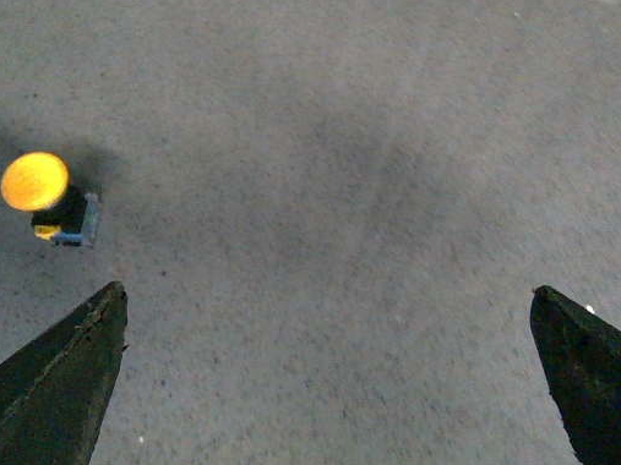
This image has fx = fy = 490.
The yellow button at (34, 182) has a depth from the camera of 28.9 centimetres.
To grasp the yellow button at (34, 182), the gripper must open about 3.9 centimetres.
